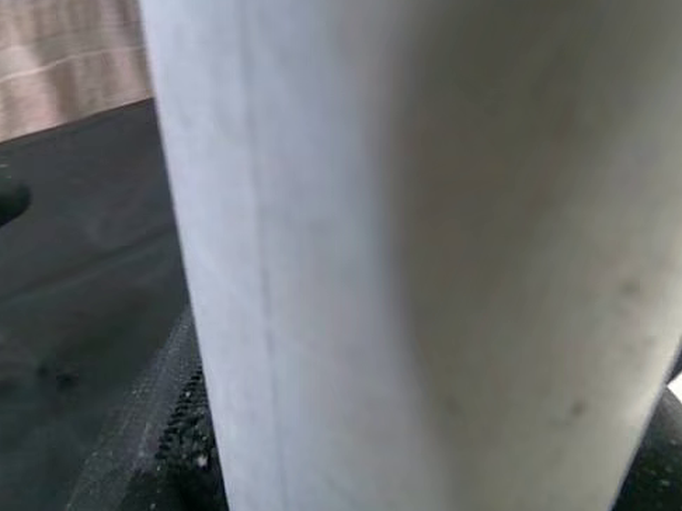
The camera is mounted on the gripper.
Q: Which one is deeper in the image, the spot at pixel (x=242, y=497) or the spot at pixel (x=411, y=87)?
A: The spot at pixel (x=242, y=497) is the farther one.
Q: From the camera, how far is the leg near (x=437, y=208)?
A: About 1.9 inches.
Q: Tell me how far into the scene the spot at pixel (x=177, y=478) sits, measured from the camera.
A: Somewhere near 2.5 inches.
Q: How much distance separates the camera from the spot at pixel (x=658, y=458)?
A: The spot at pixel (x=658, y=458) sits about 2.6 inches away.
Q: How far back from the lens is the spot at pixel (x=369, y=153)?
A: Roughly 1.8 inches from the viewpoint.
Q: How far away from the viewer does the spot at pixel (x=555, y=298) sit?
A: Approximately 2.0 inches.
Q: Work out how far the spot at pixel (x=183, y=132) is from the camera's viewpoint.
A: Maybe 2.1 inches.
